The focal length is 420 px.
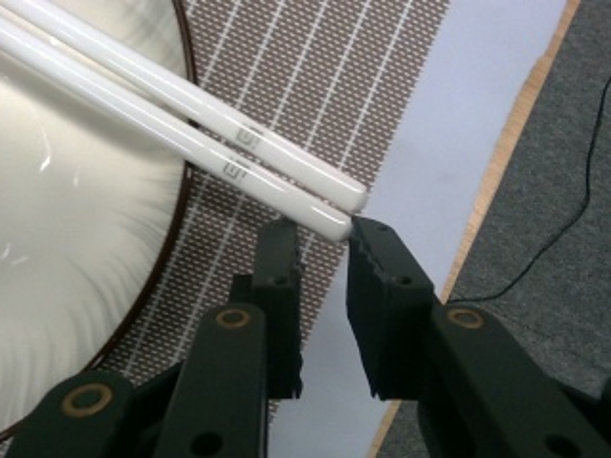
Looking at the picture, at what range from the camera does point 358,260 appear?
0.300ft

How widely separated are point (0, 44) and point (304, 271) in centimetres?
10.3

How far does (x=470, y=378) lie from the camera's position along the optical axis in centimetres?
5.8

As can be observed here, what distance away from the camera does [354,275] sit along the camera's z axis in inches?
3.69

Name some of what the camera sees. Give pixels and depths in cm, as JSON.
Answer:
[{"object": "cream plate", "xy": [25, 237], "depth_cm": 11.8}, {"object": "striped placemat", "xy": [312, 86], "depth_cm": 13.5}]

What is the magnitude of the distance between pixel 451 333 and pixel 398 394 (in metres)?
0.021

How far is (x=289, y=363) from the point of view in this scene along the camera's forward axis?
78mm

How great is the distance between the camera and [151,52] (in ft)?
0.357

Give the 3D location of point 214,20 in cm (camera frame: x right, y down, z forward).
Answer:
(-2.9, -6.6, 13.0)

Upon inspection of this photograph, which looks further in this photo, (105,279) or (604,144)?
(604,144)

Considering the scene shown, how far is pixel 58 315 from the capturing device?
4.57 inches

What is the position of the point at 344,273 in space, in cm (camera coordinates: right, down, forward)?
(1.3, 1.5, 14.0)

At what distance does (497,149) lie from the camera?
16.5cm

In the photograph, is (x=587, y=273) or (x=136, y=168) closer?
(x=136, y=168)

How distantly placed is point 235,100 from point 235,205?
3.4cm

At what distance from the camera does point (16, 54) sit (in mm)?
98

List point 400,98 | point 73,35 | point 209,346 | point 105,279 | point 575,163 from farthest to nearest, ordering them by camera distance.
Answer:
point 575,163, point 400,98, point 105,279, point 73,35, point 209,346

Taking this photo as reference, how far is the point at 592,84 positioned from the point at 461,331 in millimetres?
996
